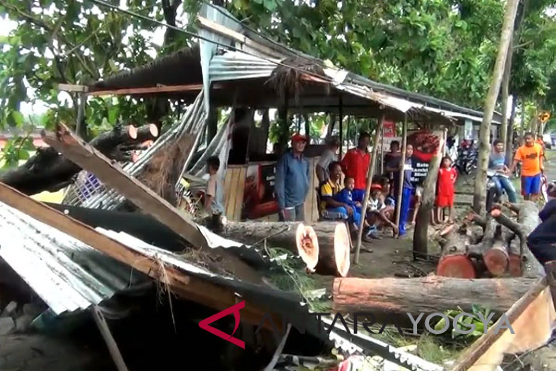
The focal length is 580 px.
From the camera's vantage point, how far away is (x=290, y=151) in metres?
7.89

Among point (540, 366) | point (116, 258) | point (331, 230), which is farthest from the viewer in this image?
point (331, 230)

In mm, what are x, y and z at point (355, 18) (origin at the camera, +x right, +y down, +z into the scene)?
(1367, -2951, 10266)

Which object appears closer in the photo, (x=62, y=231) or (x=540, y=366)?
(x=62, y=231)

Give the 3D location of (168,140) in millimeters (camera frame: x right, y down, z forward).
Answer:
(-1294, -528, 6844)

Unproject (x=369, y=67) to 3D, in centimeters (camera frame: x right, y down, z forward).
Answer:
(187, -243, 1188)

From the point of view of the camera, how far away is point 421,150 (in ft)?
37.3

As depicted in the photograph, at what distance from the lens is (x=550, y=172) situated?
24984mm

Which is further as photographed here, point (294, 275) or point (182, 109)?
point (182, 109)

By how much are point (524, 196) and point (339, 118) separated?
4.78m

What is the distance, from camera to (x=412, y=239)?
32.6 ft

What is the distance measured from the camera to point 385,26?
10.0 m

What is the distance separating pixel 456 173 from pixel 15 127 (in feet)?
27.1

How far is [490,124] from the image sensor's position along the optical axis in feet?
31.0

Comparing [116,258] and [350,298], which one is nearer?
[116,258]

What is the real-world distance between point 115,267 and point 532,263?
197 inches

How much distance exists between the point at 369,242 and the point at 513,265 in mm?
3196

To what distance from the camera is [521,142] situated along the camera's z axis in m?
13.6

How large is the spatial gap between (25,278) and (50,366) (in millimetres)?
971

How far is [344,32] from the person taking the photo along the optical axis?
34.9ft

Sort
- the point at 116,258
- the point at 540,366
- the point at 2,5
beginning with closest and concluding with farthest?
1. the point at 116,258
2. the point at 540,366
3. the point at 2,5

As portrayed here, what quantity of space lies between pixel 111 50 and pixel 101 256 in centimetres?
813

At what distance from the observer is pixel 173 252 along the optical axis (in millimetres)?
3594
